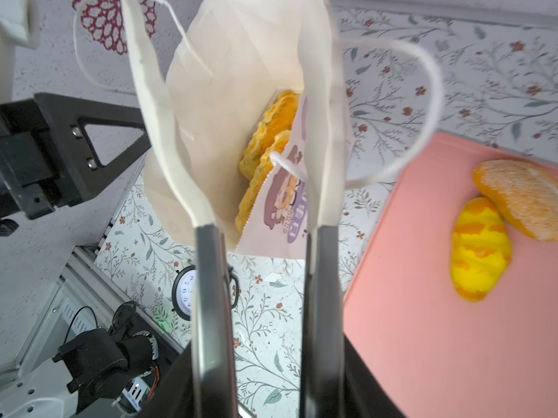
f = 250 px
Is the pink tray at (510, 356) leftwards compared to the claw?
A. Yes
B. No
B. No

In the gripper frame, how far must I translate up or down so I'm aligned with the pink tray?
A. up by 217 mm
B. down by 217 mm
B. down by 217 mm

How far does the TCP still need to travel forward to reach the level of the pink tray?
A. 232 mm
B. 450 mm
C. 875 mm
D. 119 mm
D. 119 mm

